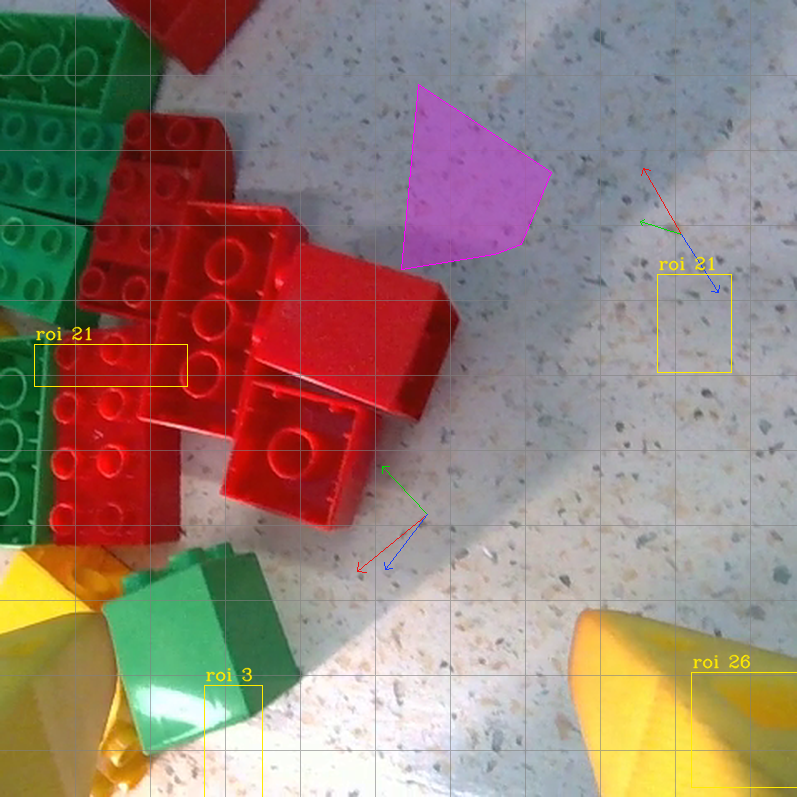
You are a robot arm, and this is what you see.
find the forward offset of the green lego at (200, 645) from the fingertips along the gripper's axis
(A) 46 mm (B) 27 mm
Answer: (A) 46 mm
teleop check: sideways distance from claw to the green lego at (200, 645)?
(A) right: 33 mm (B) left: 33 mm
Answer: (B) left: 33 mm
